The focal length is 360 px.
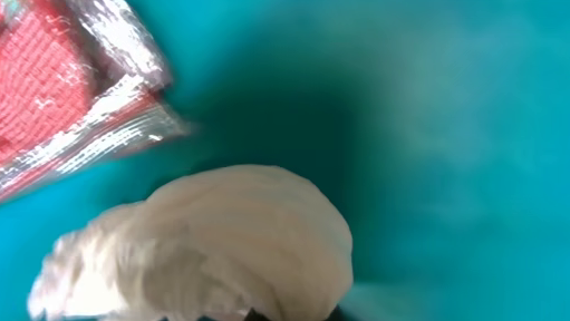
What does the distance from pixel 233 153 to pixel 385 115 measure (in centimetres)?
4.5

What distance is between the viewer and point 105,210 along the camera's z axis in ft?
0.380

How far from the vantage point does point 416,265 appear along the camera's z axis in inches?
4.25

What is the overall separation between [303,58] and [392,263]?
0.217ft

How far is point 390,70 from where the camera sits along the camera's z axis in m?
0.100

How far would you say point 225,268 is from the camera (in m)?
0.098

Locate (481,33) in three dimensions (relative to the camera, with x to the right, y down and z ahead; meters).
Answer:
(0.053, -0.034, 0.096)

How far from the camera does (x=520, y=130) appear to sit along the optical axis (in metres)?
0.099

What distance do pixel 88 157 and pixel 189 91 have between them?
1.39 inches

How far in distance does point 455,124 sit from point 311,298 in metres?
0.062

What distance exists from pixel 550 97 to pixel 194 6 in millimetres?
102

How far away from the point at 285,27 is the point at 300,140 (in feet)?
0.105

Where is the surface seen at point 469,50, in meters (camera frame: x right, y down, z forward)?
(0.050, -0.030, 0.097)

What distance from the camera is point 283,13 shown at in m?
0.101

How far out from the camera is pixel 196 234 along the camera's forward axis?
10.0cm

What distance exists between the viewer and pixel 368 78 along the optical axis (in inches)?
3.99

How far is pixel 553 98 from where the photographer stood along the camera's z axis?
97mm

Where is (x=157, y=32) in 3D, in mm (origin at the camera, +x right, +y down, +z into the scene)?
(-36, -37, 105)
